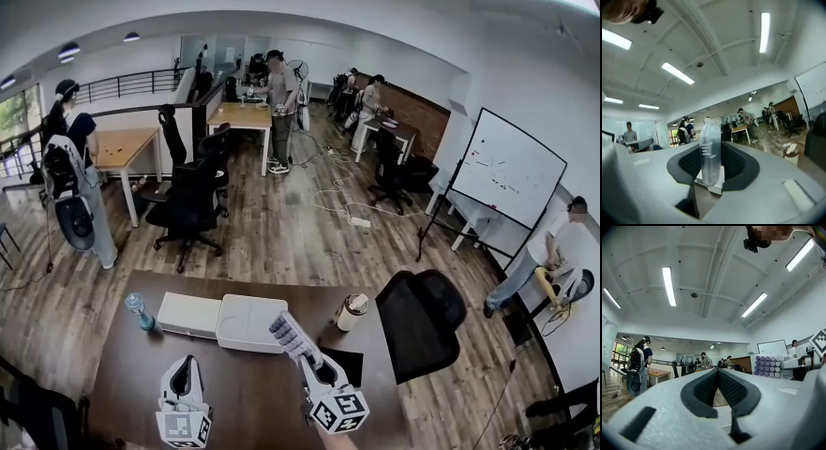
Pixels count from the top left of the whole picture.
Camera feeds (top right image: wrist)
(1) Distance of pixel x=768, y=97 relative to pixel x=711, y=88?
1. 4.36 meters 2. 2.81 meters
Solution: 1. 4.36 meters
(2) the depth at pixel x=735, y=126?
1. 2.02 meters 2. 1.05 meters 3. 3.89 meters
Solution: 3. 3.89 meters
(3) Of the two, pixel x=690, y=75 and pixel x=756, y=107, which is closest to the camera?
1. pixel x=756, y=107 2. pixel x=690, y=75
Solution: 2. pixel x=690, y=75
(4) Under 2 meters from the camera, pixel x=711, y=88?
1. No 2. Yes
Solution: 1. No
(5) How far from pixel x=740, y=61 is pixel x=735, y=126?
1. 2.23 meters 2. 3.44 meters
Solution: 2. 3.44 meters
